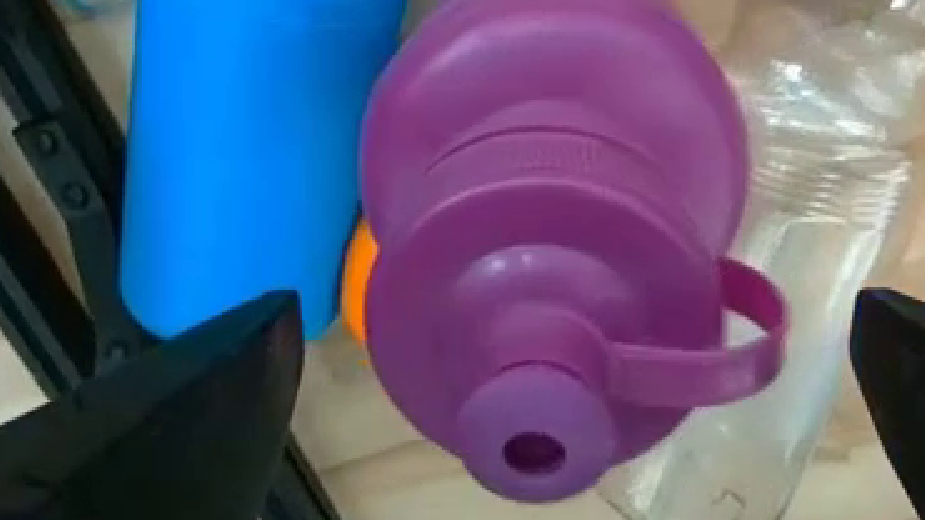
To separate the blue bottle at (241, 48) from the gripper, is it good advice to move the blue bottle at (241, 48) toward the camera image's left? yes
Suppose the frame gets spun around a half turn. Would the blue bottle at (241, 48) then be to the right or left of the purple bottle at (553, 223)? right
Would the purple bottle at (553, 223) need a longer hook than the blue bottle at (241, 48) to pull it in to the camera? no
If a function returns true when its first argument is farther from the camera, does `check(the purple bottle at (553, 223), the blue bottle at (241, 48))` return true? no
